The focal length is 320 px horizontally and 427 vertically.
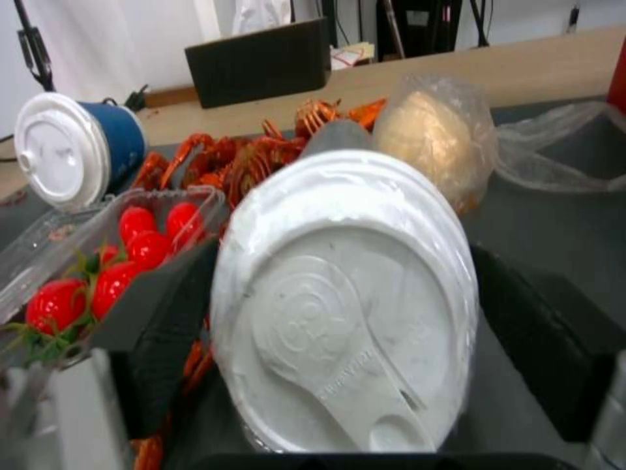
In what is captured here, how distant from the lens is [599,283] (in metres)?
0.161

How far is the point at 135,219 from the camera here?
24.4cm

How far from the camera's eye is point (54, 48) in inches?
28.66

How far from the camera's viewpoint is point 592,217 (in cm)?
19.5

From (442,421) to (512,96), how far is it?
35.8 centimetres

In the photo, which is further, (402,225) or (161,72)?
(161,72)

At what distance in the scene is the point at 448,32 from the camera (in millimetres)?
1799

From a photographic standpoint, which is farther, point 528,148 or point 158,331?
point 528,148

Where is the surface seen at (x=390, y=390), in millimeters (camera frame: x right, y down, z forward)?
(22, 33, 92)

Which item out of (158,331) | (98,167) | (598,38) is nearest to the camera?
(158,331)

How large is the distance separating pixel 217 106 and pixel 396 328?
0.548 meters

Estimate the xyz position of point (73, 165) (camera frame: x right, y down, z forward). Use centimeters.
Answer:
(-24.5, -5.3, 32.1)

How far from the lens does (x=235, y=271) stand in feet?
0.304

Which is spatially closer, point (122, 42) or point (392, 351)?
point (392, 351)

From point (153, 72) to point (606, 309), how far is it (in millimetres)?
737

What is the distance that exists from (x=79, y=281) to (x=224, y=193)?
0.354ft

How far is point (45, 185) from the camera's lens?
1.073ft

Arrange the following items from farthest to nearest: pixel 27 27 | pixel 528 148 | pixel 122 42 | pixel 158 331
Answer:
pixel 122 42 → pixel 27 27 → pixel 528 148 → pixel 158 331

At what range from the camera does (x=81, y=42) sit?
70.5 cm

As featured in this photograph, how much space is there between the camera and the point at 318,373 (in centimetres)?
9.2

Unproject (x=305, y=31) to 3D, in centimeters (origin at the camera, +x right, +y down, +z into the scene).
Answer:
(-1.4, -23.8, 49.2)

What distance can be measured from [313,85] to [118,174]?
31.1cm

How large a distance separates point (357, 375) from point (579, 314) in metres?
0.058
